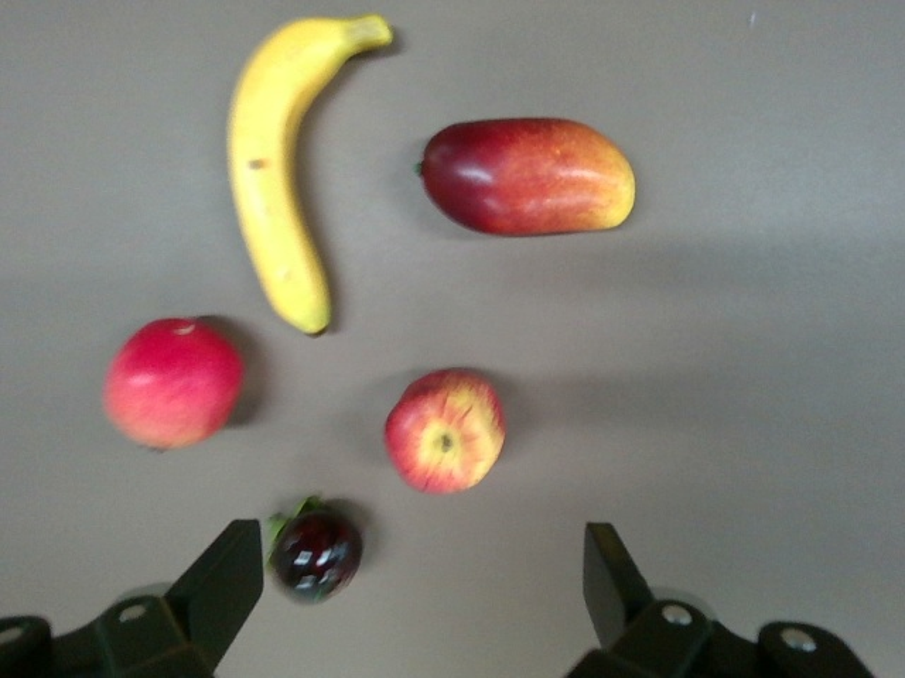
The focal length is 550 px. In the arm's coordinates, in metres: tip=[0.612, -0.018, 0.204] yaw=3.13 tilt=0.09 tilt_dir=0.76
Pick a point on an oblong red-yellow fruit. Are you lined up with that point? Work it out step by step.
Oblong red-yellow fruit: at (529, 175)
Going straight down, the gripper lands at: (455, 414)
Offset right in the image ≈ 0.042 m
Offset up in the image ≈ 0.131 m
Image right, in the arm's axes = (cos(yaw), sin(yaw)) = (cos(3.13), sin(3.13)) = (-1.000, 0.012)
Image up, in the arm's axes = (-sin(yaw), cos(yaw)) = (-0.012, -1.000)
Move = offset right * image right + offset up * image up = 0.042 * (-1.000, 0.012) + 0.131 * (-0.012, -1.000) = (-0.044, -0.130) m
Goal = tip + move = (0.612, -0.018) + (-0.044, -0.130) = (0.568, -0.148) m
Distance to move = sqrt((-0.044)^2 + (-0.130)^2) = 0.137 m
Lined up (within 0.02 m)? 0.137 >= 0.02, so no
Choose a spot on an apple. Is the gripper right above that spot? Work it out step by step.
Apple: at (444, 430)
Going straight down, the gripper lands at: (455, 414)
Offset right in the image ≈ -0.006 m
Offset up in the image ≈ -0.009 m
Image right, in the arm's axes = (cos(yaw), sin(yaw)) = (cos(3.13), sin(3.13)) = (-1.000, 0.012)
Image up, in the arm's axes = (-sin(yaw), cos(yaw)) = (-0.012, -1.000)
Move = offset right * image right + offset up * image up = -0.006 * (-1.000, 0.012) + (-0.009) * (-0.012, -1.000) = (0.006, 0.009) m
Goal = tip + move = (0.612, -0.018) + (0.006, 0.009) = (0.618, -0.009) m
Distance to move = sqrt(0.006^2 + 0.009^2) = 0.011 m
Lined up (within 0.02 m)? 0.011 < 0.02, so yes
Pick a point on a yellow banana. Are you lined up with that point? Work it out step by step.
Yellow banana: at (276, 170)
Going straight down, the gripper lands at: (455, 414)
Offset right in the image ≈ -0.103 m
Offset up in the image ≈ 0.142 m
Image right, in the arm's axes = (cos(yaw), sin(yaw)) = (cos(3.13), sin(3.13)) = (-1.000, 0.012)
Image up, in the arm's axes = (-sin(yaw), cos(yaw)) = (-0.012, -1.000)
Move = offset right * image right + offset up * image up = -0.103 * (-1.000, 0.012) + 0.142 * (-0.012, -1.000) = (0.101, -0.143) m
Goal = tip + move = (0.612, -0.018) + (0.101, -0.143) = (0.713, -0.161) m
Distance to move = sqrt(0.101^2 + (-0.143)^2) = 0.175 m
Lined up (within 0.02 m)? 0.175 >= 0.02, so no
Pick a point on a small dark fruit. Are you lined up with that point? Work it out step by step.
Small dark fruit: at (314, 551)
Going straight down, the gripper lands at: (455, 414)
Offset right in the image ≈ -0.094 m
Offset up in the image ≈ -0.096 m
Image right, in the arm's axes = (cos(yaw), sin(yaw)) = (cos(3.13), sin(3.13)) = (-1.000, 0.012)
Image up, in the arm's axes = (-sin(yaw), cos(yaw)) = (-0.012, -1.000)
Move = offset right * image right + offset up * image up = -0.094 * (-1.000, 0.012) + (-0.096) * (-0.012, -1.000) = (0.095, 0.095) m
Goal = tip + move = (0.612, -0.018) + (0.095, 0.095) = (0.707, 0.077) m
Distance to move = sqrt(0.095^2 + 0.095^2) = 0.134 m
Lined up (within 0.02 m)? 0.134 >= 0.02, so no
